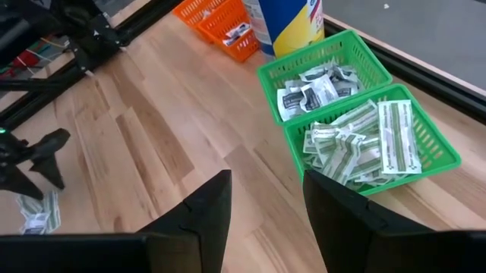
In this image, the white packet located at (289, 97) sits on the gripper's right.
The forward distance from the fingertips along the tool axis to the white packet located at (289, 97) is 0.247 metres.
